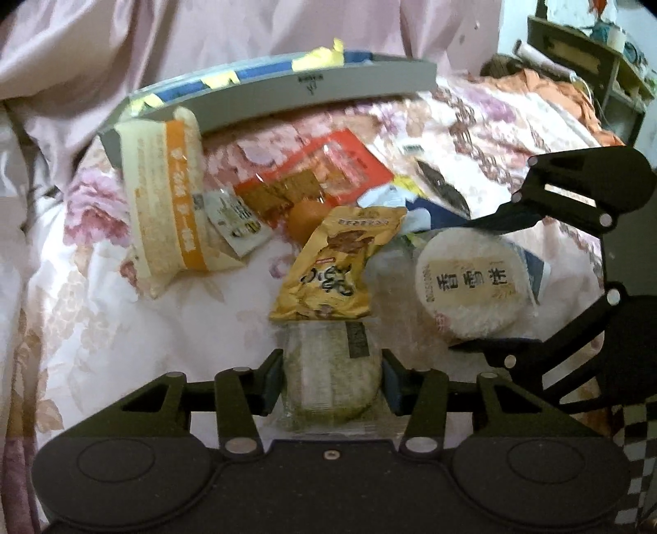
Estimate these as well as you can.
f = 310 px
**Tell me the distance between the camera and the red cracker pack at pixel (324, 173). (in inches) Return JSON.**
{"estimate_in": 10.7}

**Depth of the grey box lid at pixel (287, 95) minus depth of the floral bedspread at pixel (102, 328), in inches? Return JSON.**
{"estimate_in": 1.5}

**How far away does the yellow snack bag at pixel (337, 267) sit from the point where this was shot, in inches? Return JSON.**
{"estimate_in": 7.1}

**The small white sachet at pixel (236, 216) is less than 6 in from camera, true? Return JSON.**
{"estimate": false}

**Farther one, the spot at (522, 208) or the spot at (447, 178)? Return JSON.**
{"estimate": "spot at (447, 178)"}

